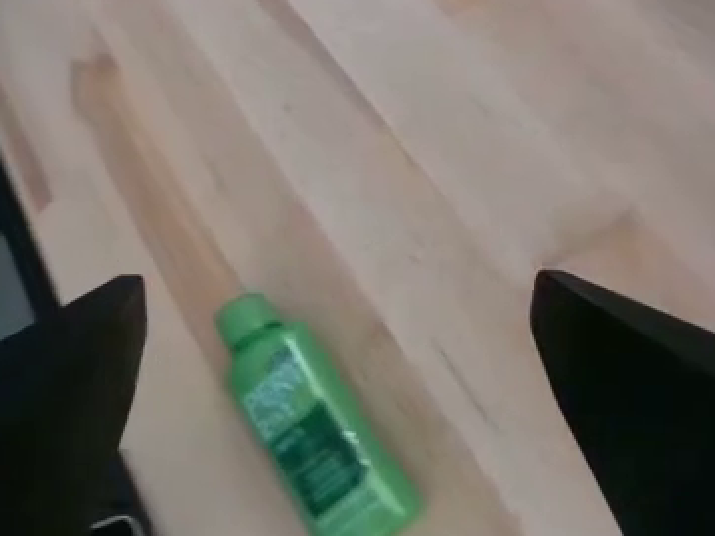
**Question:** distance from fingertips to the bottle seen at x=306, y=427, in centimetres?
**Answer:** 12.4 centimetres

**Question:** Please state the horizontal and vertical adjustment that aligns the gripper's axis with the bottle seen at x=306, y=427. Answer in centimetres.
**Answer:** 0.6 centimetres left and 9.3 centimetres down

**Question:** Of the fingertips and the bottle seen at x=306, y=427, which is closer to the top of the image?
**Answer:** the fingertips

